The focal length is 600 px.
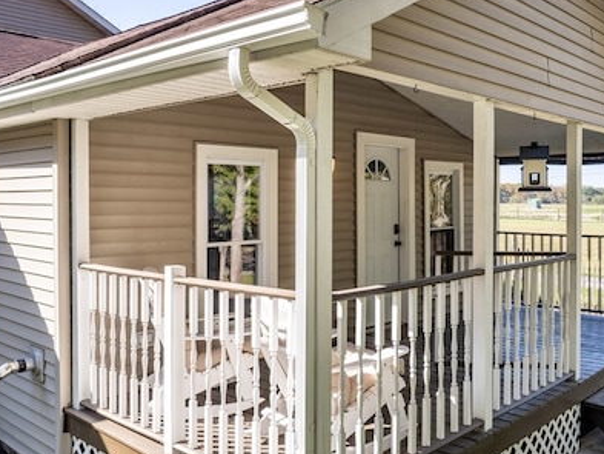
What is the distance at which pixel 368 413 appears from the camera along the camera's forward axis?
351 cm

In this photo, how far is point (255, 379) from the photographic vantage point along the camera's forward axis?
3.30 m

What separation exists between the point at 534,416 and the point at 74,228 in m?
3.64

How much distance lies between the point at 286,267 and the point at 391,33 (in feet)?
9.81

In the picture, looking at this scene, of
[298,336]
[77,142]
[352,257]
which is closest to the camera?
[298,336]

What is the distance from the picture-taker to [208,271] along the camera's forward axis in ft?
17.2

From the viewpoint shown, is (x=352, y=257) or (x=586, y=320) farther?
(x=586, y=320)

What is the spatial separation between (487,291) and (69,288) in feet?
9.84

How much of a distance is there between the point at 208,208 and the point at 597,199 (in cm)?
2759

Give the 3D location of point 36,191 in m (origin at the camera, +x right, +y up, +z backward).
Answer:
(-2.01, 0.26, -4.66)

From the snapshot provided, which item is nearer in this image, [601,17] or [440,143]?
[601,17]

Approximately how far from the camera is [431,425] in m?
3.87

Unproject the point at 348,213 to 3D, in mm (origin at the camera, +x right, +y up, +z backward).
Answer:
(490, 144, -6355)

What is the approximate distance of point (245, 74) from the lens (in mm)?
2623

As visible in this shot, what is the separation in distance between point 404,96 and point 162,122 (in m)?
3.22

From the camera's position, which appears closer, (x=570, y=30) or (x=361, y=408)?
(x=361, y=408)

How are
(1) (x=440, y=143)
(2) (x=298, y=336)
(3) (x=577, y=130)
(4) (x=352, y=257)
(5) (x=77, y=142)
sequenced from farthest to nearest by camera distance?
1. (1) (x=440, y=143)
2. (4) (x=352, y=257)
3. (3) (x=577, y=130)
4. (5) (x=77, y=142)
5. (2) (x=298, y=336)

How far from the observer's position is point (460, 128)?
25.4 feet

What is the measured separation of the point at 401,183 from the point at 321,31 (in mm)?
4737

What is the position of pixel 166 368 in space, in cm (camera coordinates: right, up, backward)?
(-82, -86, -367)

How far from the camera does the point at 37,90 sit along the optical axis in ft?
13.0

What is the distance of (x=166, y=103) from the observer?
13.1ft

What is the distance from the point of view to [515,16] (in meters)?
4.30
